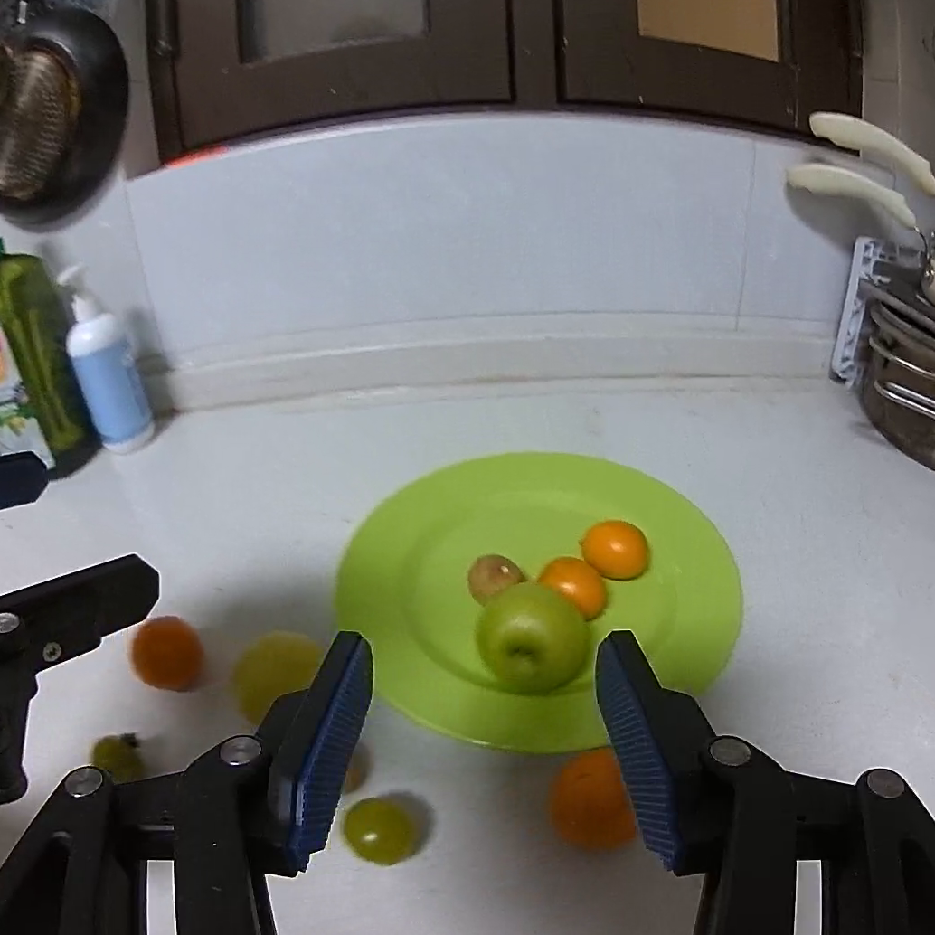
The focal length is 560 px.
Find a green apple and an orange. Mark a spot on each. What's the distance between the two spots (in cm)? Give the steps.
Green apple: pixel (533, 637), depth ≈ 22.8 cm
Orange: pixel (589, 804), depth ≈ 17.8 cm
Gap in the image plane ≈ 5.6 cm
Depth gap = 22.8 - 17.8 = 5.0 cm
Distance = sqrt(gap in the image plane^2 + depth gap^2) = sqrt(5.6^2 + 5.0^2) = 7.5 cm
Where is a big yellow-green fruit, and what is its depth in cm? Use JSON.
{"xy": [282, 661], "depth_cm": 22.1}
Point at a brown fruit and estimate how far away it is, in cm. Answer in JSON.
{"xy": [493, 571], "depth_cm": 28.4}
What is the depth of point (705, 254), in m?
0.465
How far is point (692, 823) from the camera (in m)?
0.065
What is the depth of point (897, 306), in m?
0.385
